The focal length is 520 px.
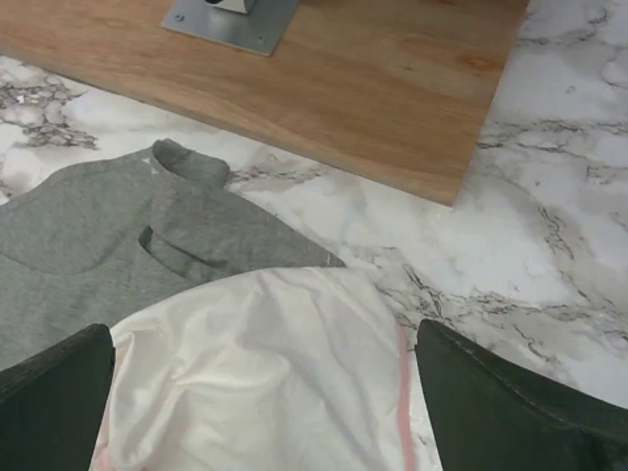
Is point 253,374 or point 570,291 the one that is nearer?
point 253,374

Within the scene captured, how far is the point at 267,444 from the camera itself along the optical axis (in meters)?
0.289

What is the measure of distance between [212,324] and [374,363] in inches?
4.25

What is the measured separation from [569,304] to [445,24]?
0.231 m

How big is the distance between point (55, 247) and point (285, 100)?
0.673ft

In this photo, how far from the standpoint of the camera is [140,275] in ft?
1.166

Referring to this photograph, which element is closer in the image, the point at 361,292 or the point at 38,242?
the point at 361,292

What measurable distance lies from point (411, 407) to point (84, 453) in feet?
0.794

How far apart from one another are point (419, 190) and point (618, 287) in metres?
0.144

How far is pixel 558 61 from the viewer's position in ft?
1.363

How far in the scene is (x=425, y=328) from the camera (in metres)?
0.141

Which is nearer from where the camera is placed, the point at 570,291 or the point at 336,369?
the point at 336,369

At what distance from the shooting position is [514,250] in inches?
14.16

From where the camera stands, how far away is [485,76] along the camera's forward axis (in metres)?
0.398

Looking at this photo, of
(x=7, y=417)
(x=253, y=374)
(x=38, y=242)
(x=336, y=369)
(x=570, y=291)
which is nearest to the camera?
(x=7, y=417)

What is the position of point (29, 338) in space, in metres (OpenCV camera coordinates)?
(-0.200, 0.073, 0.348)

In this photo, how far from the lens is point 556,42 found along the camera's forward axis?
0.422m

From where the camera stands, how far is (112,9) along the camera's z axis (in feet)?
1.452

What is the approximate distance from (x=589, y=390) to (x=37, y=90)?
1.556ft

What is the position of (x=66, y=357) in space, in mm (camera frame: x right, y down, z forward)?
(-56, 27, 112)

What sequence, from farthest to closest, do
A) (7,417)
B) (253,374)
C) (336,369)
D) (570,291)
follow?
(570,291) > (336,369) > (253,374) > (7,417)

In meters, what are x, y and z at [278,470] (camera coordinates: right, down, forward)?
(-0.021, 0.137, 0.294)

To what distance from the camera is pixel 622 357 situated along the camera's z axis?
33.0 cm
